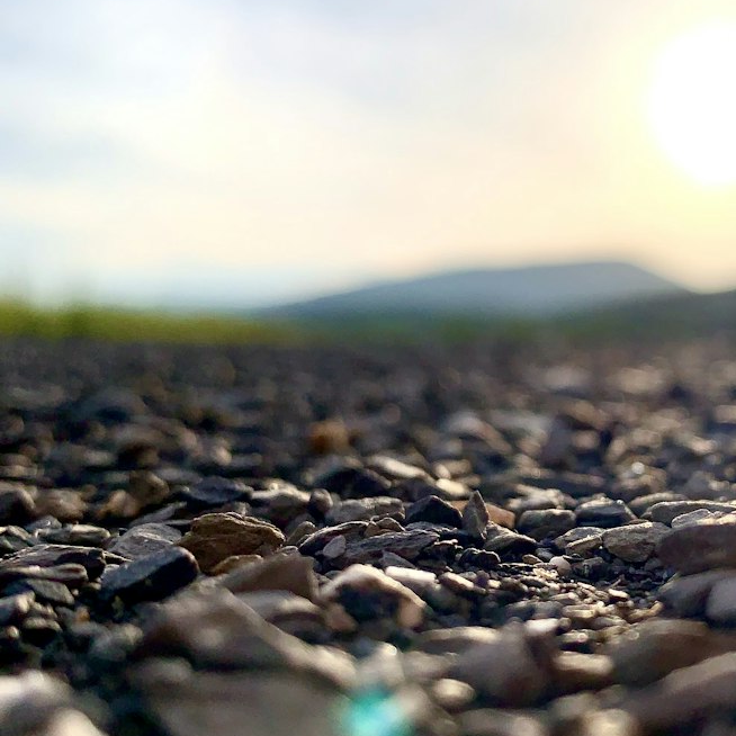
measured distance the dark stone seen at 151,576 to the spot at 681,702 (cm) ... 8
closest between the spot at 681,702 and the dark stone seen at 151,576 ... spot at 681,702
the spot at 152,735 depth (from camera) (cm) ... 17
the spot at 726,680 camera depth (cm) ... 18
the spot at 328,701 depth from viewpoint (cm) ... 18
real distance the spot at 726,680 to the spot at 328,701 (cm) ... 4
